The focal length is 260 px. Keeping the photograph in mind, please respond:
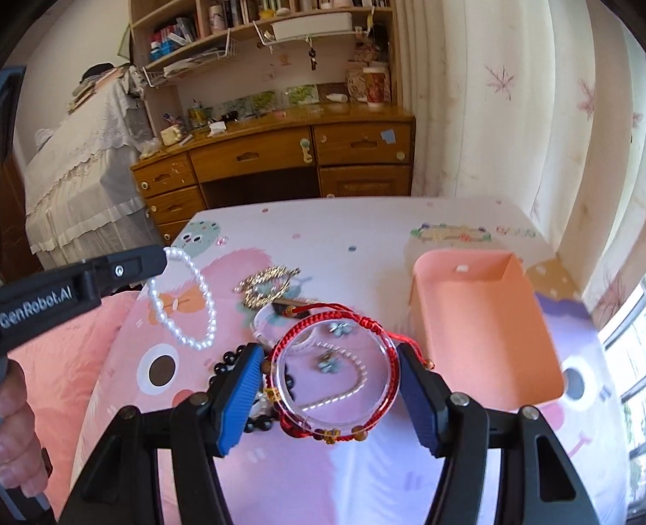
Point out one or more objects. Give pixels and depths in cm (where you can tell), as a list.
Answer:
- gold chain (265, 286)
- clear bangle (334, 375)
- open orange box (489, 326): 22.9 cm
- pearl bracelet (185, 301)
- table (369, 224): 39.1 cm
- desk (285, 147): 84.7 cm

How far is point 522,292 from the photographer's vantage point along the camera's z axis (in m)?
0.22

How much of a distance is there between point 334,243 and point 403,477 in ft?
0.97

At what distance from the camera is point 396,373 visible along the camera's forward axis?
10.2 cm

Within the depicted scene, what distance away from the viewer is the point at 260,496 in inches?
5.54

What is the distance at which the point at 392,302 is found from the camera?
0.28 meters

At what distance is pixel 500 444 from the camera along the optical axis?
0.169 feet

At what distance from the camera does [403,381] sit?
0.09 metres

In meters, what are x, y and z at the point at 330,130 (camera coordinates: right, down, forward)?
(0.024, -0.442, 0.795)

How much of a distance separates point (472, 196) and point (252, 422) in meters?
0.50

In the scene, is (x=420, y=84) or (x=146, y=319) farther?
(x=420, y=84)

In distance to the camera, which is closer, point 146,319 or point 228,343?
point 228,343

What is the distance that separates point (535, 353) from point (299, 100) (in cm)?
140.5

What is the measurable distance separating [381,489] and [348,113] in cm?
97.5

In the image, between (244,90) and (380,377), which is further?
(244,90)

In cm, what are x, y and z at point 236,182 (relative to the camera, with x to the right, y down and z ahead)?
(-33.7, -31.9, 95.2)

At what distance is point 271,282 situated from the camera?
1.064ft

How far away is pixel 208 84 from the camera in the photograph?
3.567 feet
